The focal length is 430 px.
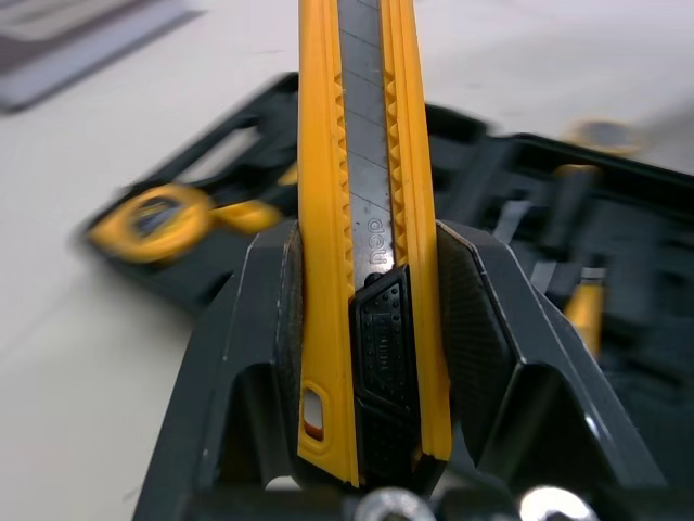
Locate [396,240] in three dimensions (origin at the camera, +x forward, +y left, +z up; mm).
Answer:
(91, -11, 4)

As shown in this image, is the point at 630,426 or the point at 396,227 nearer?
the point at 630,426

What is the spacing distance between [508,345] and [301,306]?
0.039 m

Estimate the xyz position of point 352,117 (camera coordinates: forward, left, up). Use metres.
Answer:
(0.102, -0.002, 0.033)

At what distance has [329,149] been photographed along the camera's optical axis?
0.094 meters

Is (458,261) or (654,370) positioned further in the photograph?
(654,370)

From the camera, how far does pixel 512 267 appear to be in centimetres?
6.9

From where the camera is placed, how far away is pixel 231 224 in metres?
0.246

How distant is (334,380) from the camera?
0.082 m

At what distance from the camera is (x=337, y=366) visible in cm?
8.3

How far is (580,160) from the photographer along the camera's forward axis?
26.5 cm

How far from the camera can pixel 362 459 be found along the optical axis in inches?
3.26

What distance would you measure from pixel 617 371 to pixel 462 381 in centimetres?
16.6

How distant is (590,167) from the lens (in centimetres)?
26.6

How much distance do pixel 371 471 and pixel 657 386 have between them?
0.568 feet

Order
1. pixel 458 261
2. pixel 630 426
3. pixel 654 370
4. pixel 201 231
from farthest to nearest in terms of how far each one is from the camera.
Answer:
pixel 201 231 > pixel 654 370 > pixel 458 261 > pixel 630 426

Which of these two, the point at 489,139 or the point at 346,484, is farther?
the point at 489,139

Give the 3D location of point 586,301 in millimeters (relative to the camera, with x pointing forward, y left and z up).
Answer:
(218, -124, -22)

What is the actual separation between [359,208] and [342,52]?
0.041 metres

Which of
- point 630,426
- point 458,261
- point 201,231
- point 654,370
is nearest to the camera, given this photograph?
point 630,426

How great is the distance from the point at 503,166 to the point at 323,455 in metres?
0.240

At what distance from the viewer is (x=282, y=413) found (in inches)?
2.47
